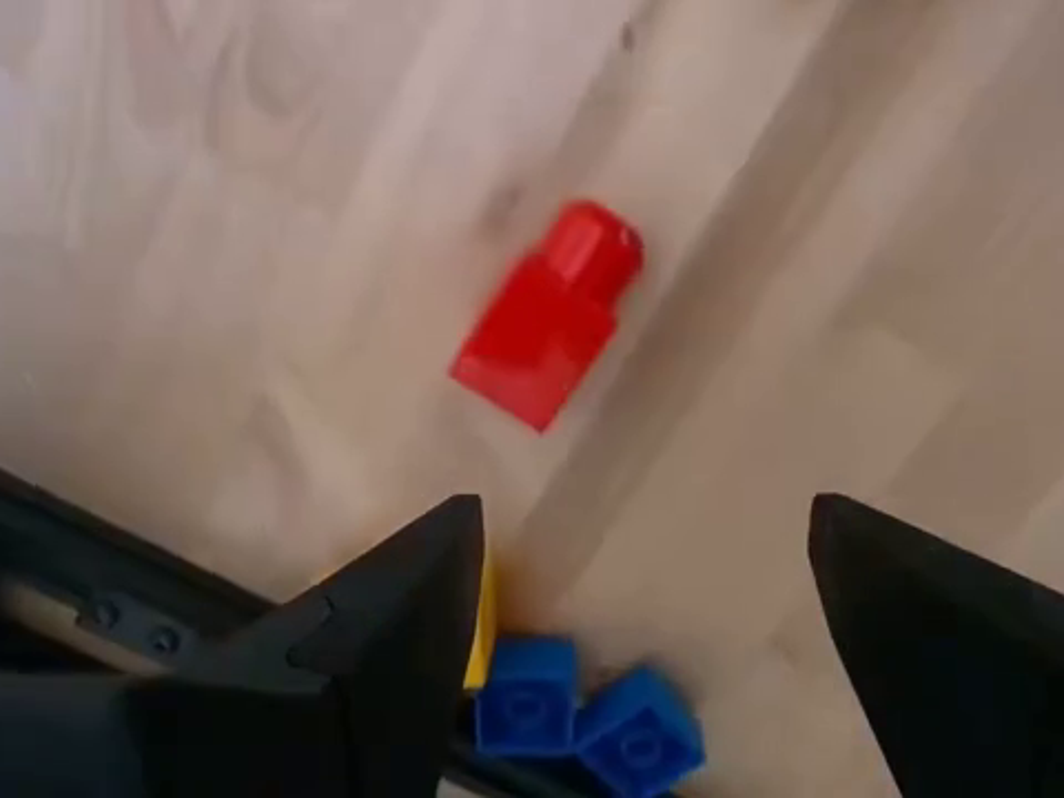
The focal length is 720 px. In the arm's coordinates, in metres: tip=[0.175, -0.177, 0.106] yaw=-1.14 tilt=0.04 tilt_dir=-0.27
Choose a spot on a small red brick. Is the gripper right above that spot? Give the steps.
Small red brick: pixel (550, 315)
Spot straight below the gripper: (598, 351)
Gap right in the picture ≈ -0.014 m
Gap up in the picture ≈ 0.017 m
Picture right, in the arm's axes = (cos(yaw), sin(yaw)) = (cos(-1.14), sin(-1.14)) = (0.418, -0.909)
Picture up, in the arm's axes = (-sin(yaw), cos(yaw)) = (0.909, 0.418)
Move = gap right · picture right + gap up · picture up = -0.014 · (0.418, -0.909) + 0.017 · (0.909, 0.418) = (0.010, 0.020) m
Target = tip + move = (0.175, -0.177) + (0.010, 0.020) = (0.185, -0.157) m
Distance to move = √(0.010² + 0.020²) = 0.022 m
Lined up (within 0.02 m)? 0.022 ≥ 0.02, so no
